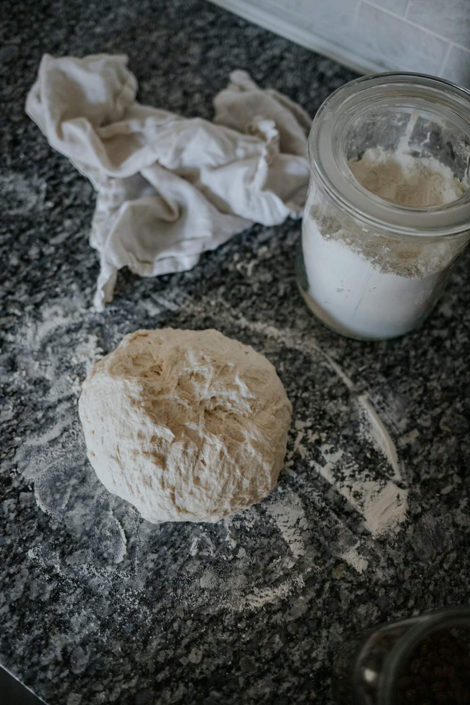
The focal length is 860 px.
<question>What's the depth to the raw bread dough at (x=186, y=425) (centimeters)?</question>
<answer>Approximately 71.8 cm.</answer>
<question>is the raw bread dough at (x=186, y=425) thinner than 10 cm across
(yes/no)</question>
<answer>No.</answer>
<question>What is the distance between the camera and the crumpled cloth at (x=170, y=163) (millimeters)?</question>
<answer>Approximately 872 mm.</answer>
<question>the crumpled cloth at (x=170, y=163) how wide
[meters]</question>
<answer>Approximately 0.298 m.</answer>
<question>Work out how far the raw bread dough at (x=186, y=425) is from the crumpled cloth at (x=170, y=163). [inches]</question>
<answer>Approximately 11.7 in.</answer>
